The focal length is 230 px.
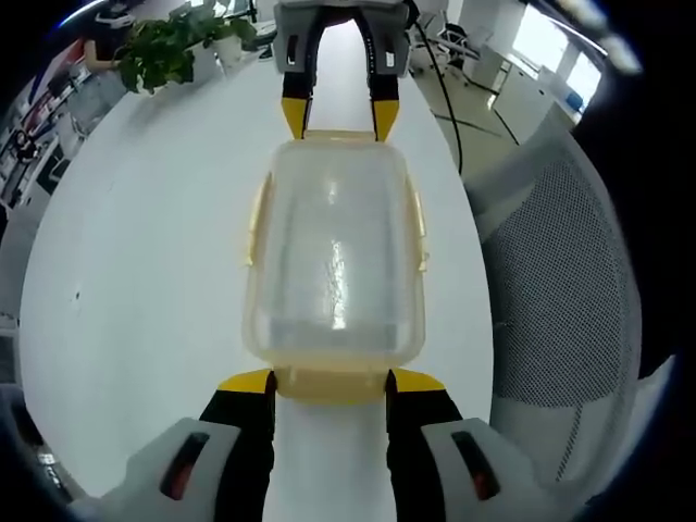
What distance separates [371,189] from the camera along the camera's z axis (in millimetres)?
212

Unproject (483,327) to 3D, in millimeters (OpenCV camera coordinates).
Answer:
(152, 69, 207)

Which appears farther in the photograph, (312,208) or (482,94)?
(482,94)

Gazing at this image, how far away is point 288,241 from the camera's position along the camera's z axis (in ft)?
0.62

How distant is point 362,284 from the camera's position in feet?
0.62

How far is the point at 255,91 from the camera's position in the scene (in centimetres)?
34.6

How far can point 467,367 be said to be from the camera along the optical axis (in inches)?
7.55

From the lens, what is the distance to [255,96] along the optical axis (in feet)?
1.11

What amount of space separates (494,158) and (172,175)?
205.4 cm

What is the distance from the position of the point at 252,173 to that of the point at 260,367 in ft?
0.73

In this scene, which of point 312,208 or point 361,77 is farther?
point 361,77

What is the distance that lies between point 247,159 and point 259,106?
0.497 feet

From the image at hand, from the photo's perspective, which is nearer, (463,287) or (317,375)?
(317,375)

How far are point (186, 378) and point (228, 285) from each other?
0.11m

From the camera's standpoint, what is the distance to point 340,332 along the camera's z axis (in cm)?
17.4

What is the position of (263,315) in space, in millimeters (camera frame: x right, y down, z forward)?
(-61, 41, 170)

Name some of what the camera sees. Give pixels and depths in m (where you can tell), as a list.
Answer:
- container (333, 256): 0.192 m
- table (141, 250)

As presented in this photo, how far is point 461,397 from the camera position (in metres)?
0.18
